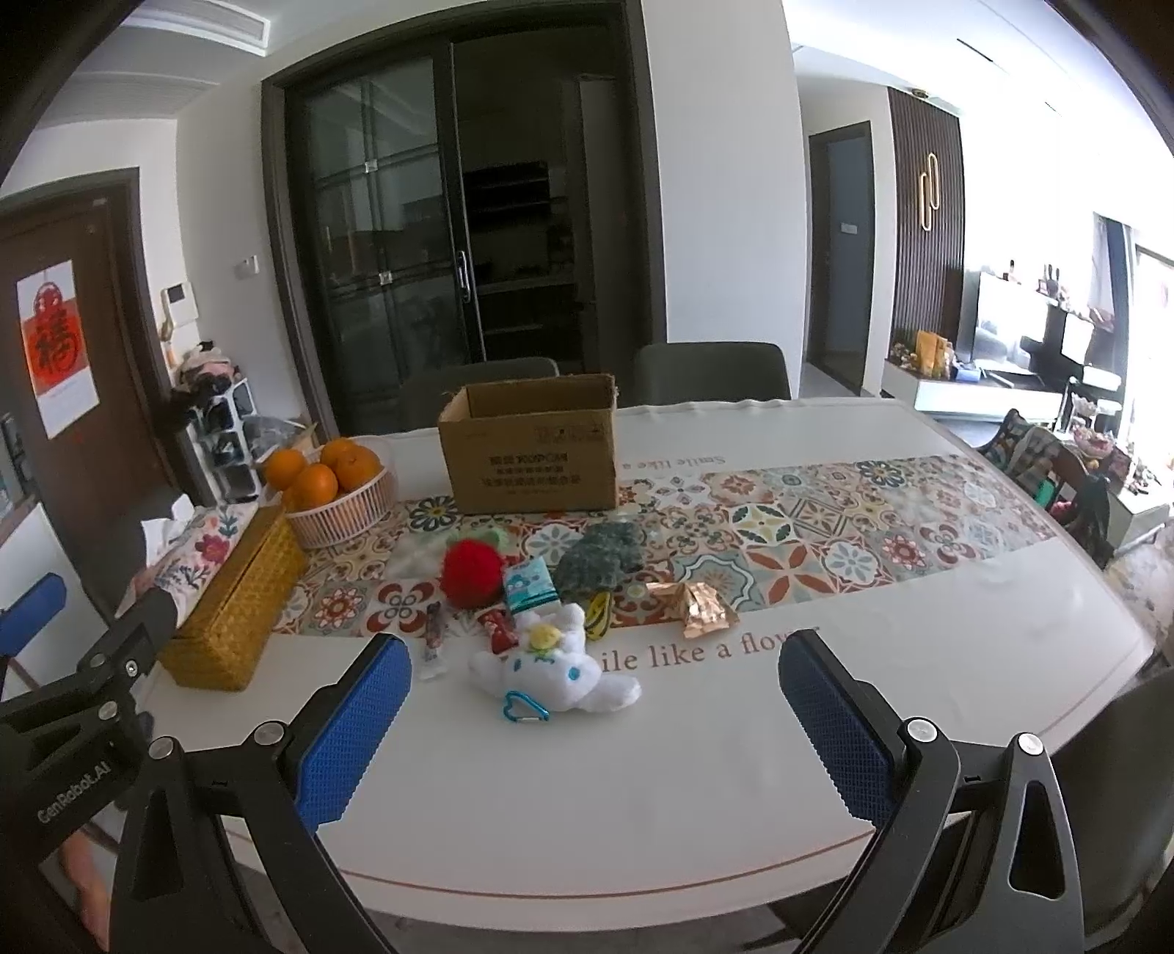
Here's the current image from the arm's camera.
If someone assumed the brown cardboard box at <523, 445> was exactly as large as the red fluffy pom-pom, would they underestimate or overestimate the size of the brown cardboard box at <523, 445>?
Underestimate

Would someone be mistaken to describe the brown cardboard box at <523, 445> as smaller than the red fluffy pom-pom?
Yes

Someone meant to say 'the left one' of the red fluffy pom-pom and the gold wrapper, as the camera sees them, but said 'the right one' by mistake. Which did they intend, the gold wrapper or the red fluffy pom-pom?
The red fluffy pom-pom

Which way, right or left, would the red fluffy pom-pom travel in the picture if someone kicked it straight away from the gold wrapper?
Left

